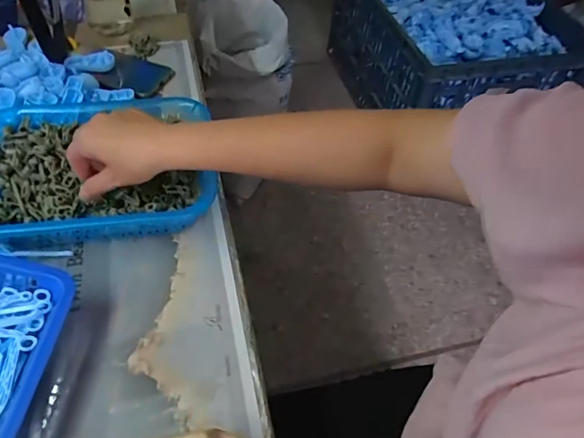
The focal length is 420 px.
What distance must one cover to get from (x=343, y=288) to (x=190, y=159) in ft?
3.022

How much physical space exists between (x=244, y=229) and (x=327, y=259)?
0.264 meters

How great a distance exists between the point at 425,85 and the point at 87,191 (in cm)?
104.9

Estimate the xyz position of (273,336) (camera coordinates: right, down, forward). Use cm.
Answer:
(-5.2, 30.4, 111.2)

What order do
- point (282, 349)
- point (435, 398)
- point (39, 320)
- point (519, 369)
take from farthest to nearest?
point (282, 349)
point (435, 398)
point (39, 320)
point (519, 369)

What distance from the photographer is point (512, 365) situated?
0.258m

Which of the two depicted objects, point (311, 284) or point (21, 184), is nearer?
point (21, 184)

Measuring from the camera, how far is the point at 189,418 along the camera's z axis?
35.2cm

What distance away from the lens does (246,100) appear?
1.236 metres

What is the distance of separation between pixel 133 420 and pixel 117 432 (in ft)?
0.049

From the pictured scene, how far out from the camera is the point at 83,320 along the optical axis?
0.392 metres

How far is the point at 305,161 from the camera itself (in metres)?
0.377

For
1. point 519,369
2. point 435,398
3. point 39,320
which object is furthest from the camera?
point 435,398

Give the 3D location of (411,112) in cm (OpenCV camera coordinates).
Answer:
(10.1, -9.0, 36.3)

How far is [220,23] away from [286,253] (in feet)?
2.231

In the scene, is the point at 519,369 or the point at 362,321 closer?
the point at 519,369

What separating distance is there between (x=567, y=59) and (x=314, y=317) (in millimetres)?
1122

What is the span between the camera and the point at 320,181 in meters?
0.387

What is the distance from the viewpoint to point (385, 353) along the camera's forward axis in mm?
1139

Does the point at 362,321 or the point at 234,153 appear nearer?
the point at 234,153

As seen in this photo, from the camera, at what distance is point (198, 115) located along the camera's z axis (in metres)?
0.507

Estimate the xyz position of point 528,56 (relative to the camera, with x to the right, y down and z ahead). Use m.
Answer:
(0.713, -0.492, 1.307)

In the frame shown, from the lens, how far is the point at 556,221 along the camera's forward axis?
0.235 m
